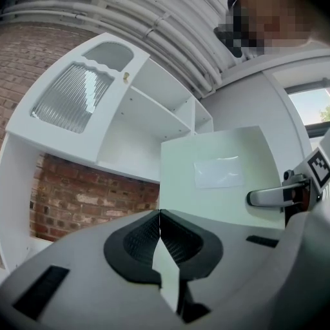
**Question:** How much extra depth does point (122, 162) have over point (219, 166) (cm)? No need to be exact. Answer in JSON.
**Answer:** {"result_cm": 35}

**Question:** For the log: distance between the brick wall at pixel (75, 200) and the board at pixel (225, 174) (cm)? No need to be exact. Answer in JSON.
**Answer:** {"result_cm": 64}

**Question:** Depth ordering question: the brick wall at pixel (75, 200) in front of the board at pixel (225, 174) relative to the camera? Answer in JSON.
**Answer:** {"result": false}

**Question:** Which is the far one, point (93, 85) or point (230, 199)? Answer in JSON.
**Answer:** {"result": "point (93, 85)"}

**Question:** Verify: point (211, 95) has smaller depth from the camera than point (91, 115). Answer in JSON.
**Answer:** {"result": false}

**Question:** How far into the scene is point (207, 103), counting from the camera (cm)? No need to be exact. Answer in JSON.
**Answer:** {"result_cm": 132}

**Question:** Tell me how far it is between point (211, 95) and point (230, 199). Use cm. No need to be exact. Answer in JSON.
**Answer:** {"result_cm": 177}

**Question:** Give an estimate of the distance between point (122, 162) and point (219, 166). Use cm. No need to be exact. Answer in JSON.
**Answer:** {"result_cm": 48}

